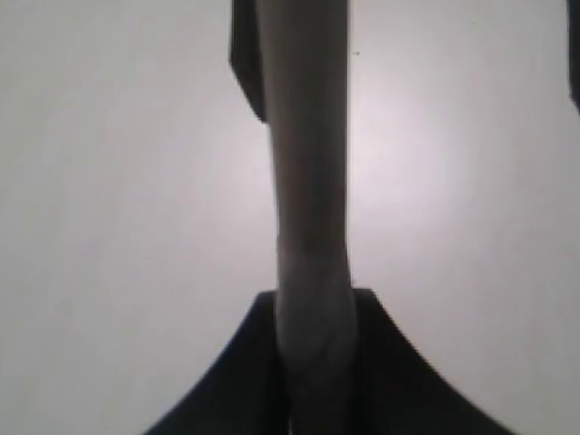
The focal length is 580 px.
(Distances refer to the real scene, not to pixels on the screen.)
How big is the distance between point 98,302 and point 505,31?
456 millimetres

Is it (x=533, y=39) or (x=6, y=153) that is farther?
(x=533, y=39)

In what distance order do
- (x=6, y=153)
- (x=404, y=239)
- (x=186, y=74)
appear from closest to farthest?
(x=404, y=239), (x=6, y=153), (x=186, y=74)

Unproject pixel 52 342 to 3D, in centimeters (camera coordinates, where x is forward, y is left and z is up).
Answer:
(32.9, 12.8, -6.7)

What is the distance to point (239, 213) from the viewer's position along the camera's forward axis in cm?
40.4

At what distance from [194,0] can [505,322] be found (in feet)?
1.54

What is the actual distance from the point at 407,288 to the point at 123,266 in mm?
175

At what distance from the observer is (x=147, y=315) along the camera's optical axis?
1.135 ft

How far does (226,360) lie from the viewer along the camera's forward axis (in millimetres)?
91

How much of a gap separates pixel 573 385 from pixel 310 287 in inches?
11.11

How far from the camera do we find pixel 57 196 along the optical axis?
411 millimetres

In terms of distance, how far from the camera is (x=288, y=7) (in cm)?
6.8

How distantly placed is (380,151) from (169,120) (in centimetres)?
17.3

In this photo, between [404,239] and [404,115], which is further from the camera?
[404,115]

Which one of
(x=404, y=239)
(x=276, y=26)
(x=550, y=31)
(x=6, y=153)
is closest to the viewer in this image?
(x=276, y=26)

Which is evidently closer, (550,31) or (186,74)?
(186,74)

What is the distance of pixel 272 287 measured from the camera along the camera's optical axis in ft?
1.18

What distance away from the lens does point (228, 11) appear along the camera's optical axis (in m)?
0.61

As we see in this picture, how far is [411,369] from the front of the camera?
0.09 meters

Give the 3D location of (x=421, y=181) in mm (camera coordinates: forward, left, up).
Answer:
(421, -95, 26)

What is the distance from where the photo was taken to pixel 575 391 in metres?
0.31

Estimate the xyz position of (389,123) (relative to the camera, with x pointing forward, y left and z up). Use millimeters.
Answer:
(466, -80, 76)

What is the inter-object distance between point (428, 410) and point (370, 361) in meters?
0.01
